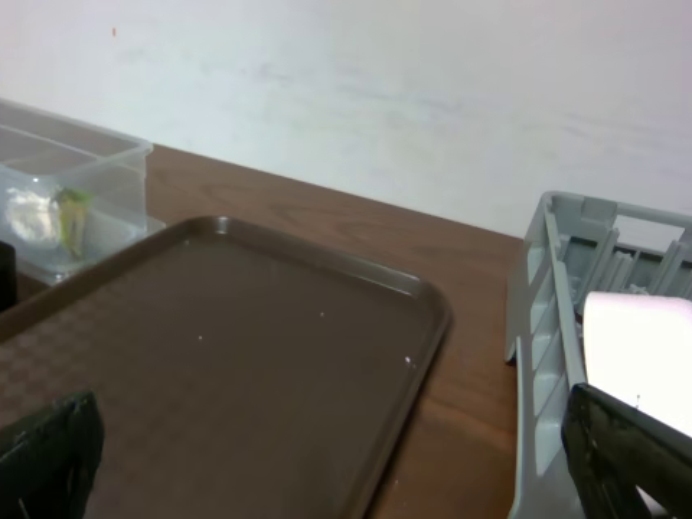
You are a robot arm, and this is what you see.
From where this photo was taken, how far away is the surface at [338, 216] in cm?
59.0 centimetres

For this image, determine the depth of the surface at [620, 48]. (in cm)
47.1 centimetres

the depth at the surface at [629, 306] in cm?
24.7 centimetres

What depth does the camera see the surface at [185, 265] at in cm?
44.6 centimetres

Compute the depth of the surface at [376, 470] in camera coordinates. (in cm)
27.7 centimetres

